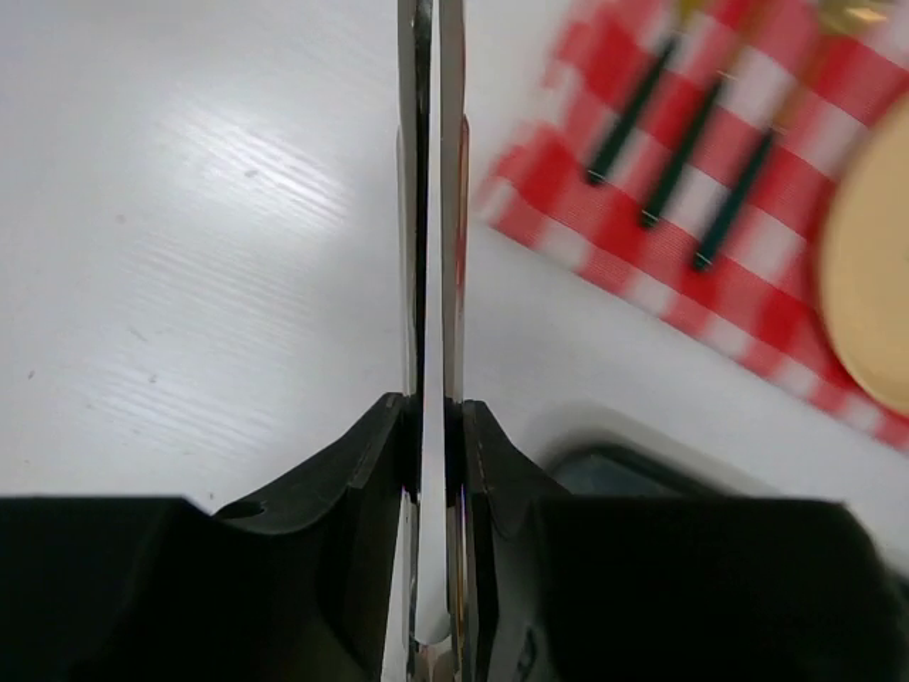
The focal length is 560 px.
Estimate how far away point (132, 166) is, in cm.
25.9
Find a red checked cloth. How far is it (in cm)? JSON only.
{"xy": [749, 309], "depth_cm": 31.4}
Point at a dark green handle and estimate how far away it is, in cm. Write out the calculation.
Location: (614, 141)
Endpoints: (591, 182), (674, 33)
Apparent size = √((674 − 591)² + (182 − 33)²) = 171 px
True size ≈ 8.4 cm
Depth = focal length × true size ÷ apparent size = 560 × 8.4 ÷ 171 = 27.5 cm
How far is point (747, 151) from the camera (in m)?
0.297
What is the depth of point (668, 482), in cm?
34.0
